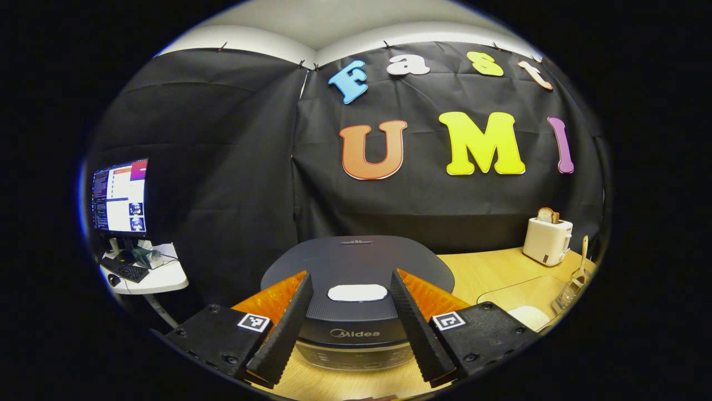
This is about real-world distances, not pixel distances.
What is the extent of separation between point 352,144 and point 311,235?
0.517 m

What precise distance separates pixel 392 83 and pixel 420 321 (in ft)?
3.060

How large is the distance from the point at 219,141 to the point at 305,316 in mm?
839

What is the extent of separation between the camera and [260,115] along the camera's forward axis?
0.696m

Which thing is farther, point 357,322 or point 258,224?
point 258,224

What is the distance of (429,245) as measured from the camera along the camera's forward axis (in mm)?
617

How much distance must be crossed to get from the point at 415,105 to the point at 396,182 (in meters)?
0.397

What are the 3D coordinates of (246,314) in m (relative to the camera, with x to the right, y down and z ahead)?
(-0.056, 0.066, 0.060)

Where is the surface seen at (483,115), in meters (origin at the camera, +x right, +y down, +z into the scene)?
(0.496, -0.378, 0.463)

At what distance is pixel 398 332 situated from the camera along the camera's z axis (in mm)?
96

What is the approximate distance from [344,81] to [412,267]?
1.022 metres

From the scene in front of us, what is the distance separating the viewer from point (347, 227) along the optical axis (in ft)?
2.485

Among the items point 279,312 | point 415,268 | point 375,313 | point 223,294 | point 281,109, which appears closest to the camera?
point 279,312

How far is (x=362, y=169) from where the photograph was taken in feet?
2.359

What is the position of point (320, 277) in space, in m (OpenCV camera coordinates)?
(-0.034, 0.084, 0.156)

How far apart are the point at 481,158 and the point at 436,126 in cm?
22.3

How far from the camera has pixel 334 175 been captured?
2.496 feet

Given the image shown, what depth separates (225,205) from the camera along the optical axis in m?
0.603

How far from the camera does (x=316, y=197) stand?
80.9 cm

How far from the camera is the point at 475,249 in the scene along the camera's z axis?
1.794ft

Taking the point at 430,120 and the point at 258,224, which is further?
the point at 258,224

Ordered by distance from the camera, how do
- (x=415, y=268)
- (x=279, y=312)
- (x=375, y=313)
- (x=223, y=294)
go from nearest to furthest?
(x=279, y=312), (x=375, y=313), (x=415, y=268), (x=223, y=294)

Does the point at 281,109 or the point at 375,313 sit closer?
the point at 375,313
